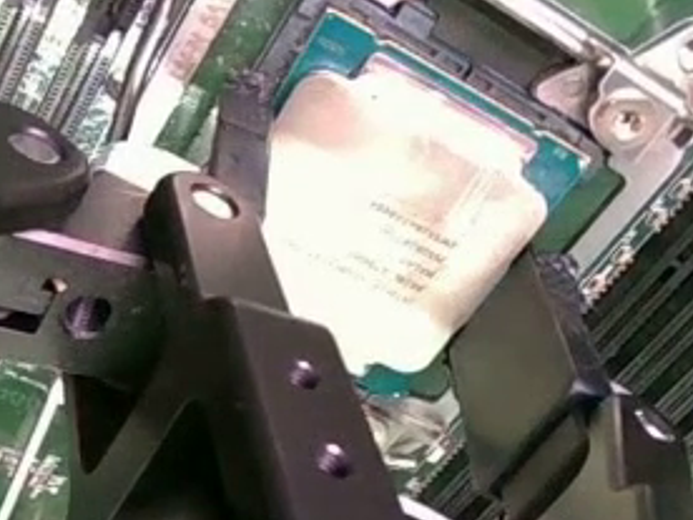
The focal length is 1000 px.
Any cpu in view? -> yes
